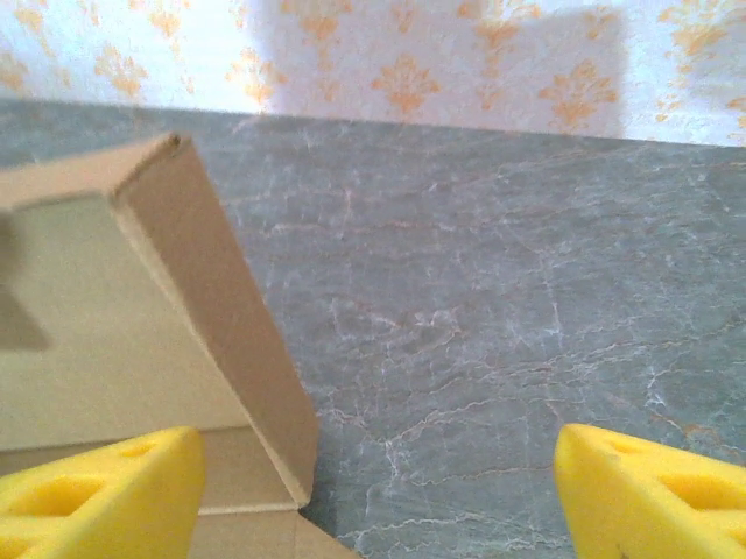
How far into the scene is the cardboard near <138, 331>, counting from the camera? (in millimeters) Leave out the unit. 177
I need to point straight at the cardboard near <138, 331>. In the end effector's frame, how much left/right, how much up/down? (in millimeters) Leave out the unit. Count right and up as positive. [-94, -24]
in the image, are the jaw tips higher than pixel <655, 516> yes
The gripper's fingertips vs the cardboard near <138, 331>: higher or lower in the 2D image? lower
